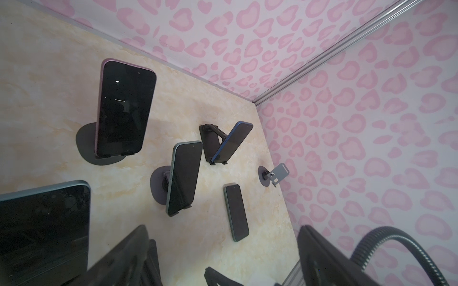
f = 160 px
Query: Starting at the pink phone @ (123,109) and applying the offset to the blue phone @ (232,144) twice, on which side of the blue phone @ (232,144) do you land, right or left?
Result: right
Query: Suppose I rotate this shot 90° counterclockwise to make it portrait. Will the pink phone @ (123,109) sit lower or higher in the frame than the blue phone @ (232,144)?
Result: lower
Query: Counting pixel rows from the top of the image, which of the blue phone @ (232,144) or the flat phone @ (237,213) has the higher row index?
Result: the flat phone
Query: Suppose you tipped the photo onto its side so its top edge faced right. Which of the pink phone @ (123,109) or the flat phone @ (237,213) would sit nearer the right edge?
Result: the pink phone
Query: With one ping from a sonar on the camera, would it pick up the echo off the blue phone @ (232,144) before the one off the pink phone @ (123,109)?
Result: no
